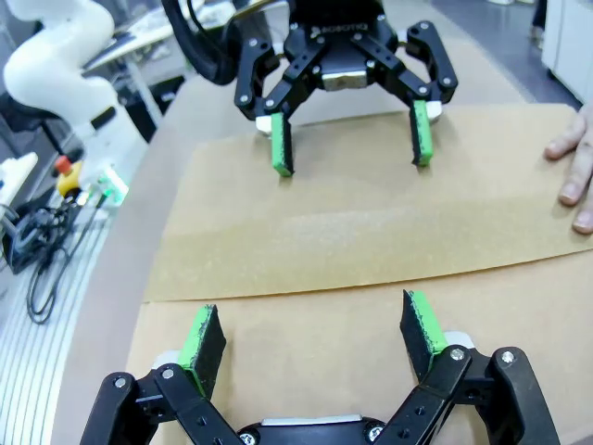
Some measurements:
Between point [497, 44] and point [320, 93], the lens is nearest to point [320, 93].
Point [507, 303] appears at a camera distance of 12.9 centimeters.
Between point [477, 380] and point [431, 45], the greater distance from the camera belongs to point [431, 45].
The camera sees point [444, 320] at a depth of 13.2 centimeters.
